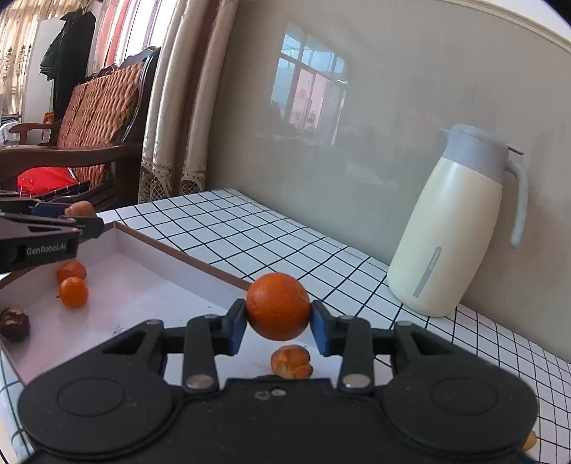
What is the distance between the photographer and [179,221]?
447mm

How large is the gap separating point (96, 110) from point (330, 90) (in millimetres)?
1080

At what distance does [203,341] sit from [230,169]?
637 mm

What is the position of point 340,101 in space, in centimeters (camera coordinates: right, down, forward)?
(12.0, -27.5, 45.8)

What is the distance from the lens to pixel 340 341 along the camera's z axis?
0.320 feet

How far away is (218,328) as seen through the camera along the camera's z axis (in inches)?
3.89

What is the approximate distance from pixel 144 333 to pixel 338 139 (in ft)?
1.615

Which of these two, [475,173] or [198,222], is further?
[198,222]

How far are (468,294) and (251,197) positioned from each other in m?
0.526

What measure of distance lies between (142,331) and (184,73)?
26.01 inches

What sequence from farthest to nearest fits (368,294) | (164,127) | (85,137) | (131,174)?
1. (85,137)
2. (131,174)
3. (164,127)
4. (368,294)

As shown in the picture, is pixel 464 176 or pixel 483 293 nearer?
pixel 464 176

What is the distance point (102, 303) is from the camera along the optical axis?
0.233 metres

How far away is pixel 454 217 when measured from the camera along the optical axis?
0.289 m

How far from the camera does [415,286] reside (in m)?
0.335

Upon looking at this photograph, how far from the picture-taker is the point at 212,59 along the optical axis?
0.519 meters

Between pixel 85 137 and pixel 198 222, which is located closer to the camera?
pixel 198 222

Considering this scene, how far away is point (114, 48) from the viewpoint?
1.220 metres

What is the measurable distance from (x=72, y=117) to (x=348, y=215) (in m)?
1.802

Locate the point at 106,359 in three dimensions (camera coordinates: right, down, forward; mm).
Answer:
(-47, 32, 56)

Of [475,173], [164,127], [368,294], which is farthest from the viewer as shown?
[164,127]

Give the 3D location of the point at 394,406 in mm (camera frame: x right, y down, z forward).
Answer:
(25, 36, 46)

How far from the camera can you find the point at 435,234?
308 mm
